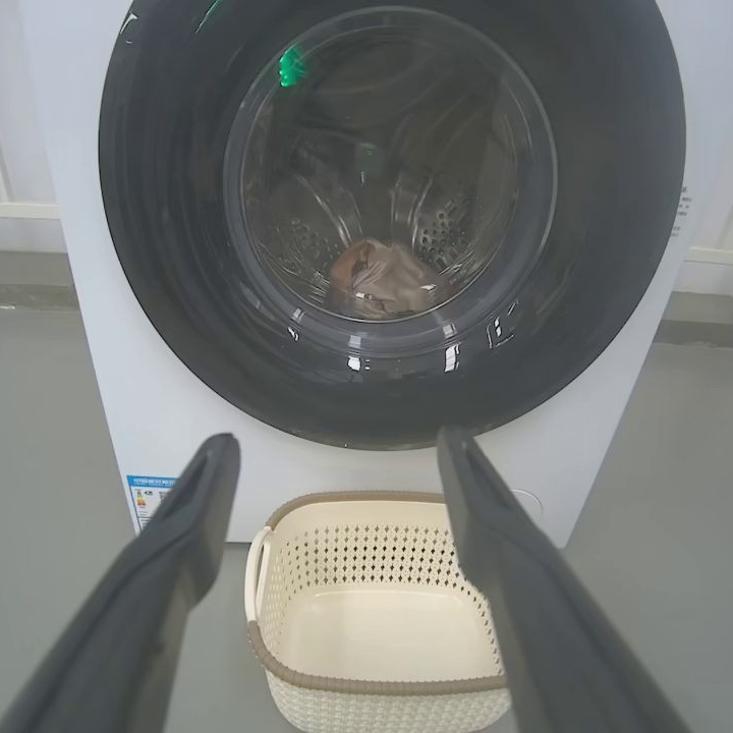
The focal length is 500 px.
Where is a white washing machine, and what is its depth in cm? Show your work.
Location: (374, 181)
Edge pixels: (72, 271), (676, 271)
Size in the image = 676 − 72 = 604 px
Actual size ≈ 56.4 cm
Depth = focal length × actual size ÷ size in the image = 500 × 56.4 ÷ 604 = 46.7 cm
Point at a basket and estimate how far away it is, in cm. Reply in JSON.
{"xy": [374, 642], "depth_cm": 55.1}
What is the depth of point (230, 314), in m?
0.465
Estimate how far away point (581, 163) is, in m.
0.399
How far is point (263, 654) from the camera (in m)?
0.405
